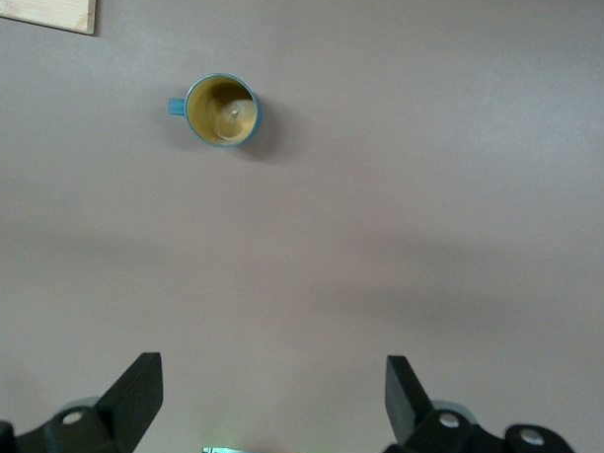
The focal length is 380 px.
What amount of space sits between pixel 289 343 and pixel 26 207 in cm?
44.3

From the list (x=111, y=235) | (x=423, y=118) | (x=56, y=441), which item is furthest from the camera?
(x=111, y=235)

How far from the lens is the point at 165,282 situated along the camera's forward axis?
0.583 m

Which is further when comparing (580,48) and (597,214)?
(597,214)

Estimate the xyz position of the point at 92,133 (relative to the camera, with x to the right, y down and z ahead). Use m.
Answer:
(-0.292, -0.129, 0.528)

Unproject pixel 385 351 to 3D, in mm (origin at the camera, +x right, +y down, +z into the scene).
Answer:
(135, 202, 616)

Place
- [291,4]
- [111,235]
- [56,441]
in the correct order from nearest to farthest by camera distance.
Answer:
[56,441]
[291,4]
[111,235]

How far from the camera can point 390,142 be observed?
535 mm

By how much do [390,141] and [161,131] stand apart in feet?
1.049

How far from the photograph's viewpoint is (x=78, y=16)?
0.478m

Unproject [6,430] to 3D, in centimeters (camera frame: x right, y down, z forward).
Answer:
(-8.1, 5.6, 10.4)

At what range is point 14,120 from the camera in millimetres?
522

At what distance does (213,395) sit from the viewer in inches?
24.90

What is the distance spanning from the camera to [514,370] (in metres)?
0.627

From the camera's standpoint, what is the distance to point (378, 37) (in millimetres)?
501

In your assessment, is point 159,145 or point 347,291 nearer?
point 159,145

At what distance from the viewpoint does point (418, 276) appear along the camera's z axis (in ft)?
1.919

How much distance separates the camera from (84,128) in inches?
20.71

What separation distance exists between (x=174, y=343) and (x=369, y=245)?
0.346m

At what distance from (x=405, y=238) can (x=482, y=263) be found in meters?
0.128

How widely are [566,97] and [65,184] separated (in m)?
0.716

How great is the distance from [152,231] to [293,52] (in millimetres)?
323

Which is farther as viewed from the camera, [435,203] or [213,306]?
[213,306]
